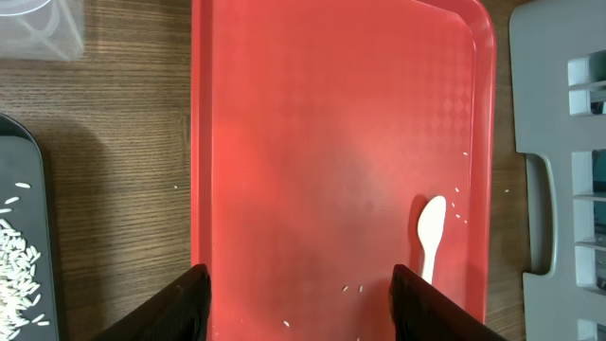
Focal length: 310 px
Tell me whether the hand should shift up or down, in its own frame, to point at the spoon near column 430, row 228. down
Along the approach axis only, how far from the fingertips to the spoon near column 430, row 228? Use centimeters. around 16.9 centimeters
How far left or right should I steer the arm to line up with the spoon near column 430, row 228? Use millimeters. right 122 millimeters
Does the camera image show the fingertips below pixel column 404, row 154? yes
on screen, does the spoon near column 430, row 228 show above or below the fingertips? above
